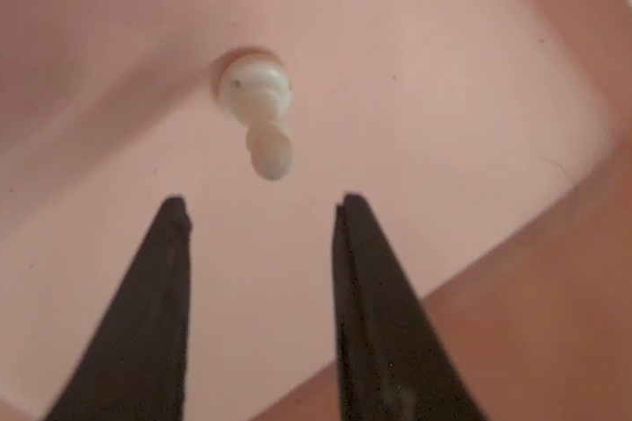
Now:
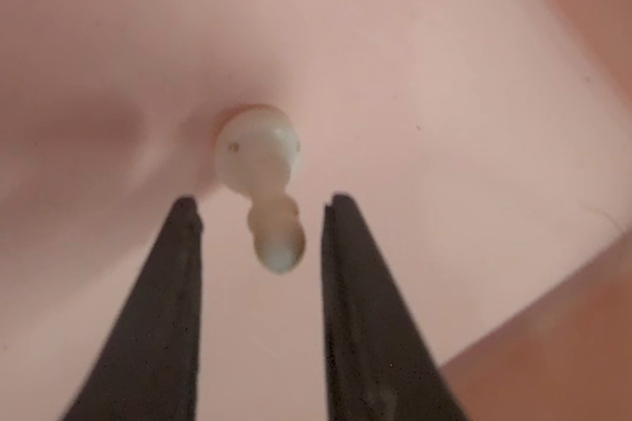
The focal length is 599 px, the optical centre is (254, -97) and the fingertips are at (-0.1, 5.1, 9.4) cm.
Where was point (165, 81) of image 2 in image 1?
[179, 26]
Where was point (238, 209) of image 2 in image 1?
[237, 133]
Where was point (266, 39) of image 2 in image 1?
out of view
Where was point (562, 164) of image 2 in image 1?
[521, 117]
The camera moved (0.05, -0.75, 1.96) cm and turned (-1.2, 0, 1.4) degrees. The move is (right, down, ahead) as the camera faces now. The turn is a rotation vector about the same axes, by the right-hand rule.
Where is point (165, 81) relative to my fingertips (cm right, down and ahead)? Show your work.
Same point in image 1: (179, 26)
Lens distortion: small
Without the rotation = (179, 26) rotated by (1.2, 0, -1.4) degrees = (182, 15)
Parallax in y = 15 - 81 = -66 px
Pixels from centre = 15 - (-97) = 112 px
Depth = (focal length × move down - pixels from centre × move ahead) / parallax = (599 × (-0.75) - 112 × 1.96) / (-66) = (-449.25 - 219.52) / (-66) = -668.77 / (-66) = 10.1 cm
Right of the camera ≈ -1.5 cm
Down from the camera ≈ 2.8 cm
Offset = (right, down, depth) - fingertips = (-1.5, 2.8, 10.1) - (-0.1, 5.1, 9.4) = (-1.4, -2.3, 0.7) cm
Between the fingers? no
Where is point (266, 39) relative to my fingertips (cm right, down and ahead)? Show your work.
Same point in image 1: out of view, so can't triangulate
Depth ≈ 10.5 cm
Right of the camera ≈ 0.2 cm
Down from the camera ≈ 2.2 cm
Offset = (right, down, depth) - fingertips = (0.2, 2.2, 10.5) - (-0.1, 5.1, 9.4) = (0.3, -2.9, 1.1) cm
Between the fingers? no
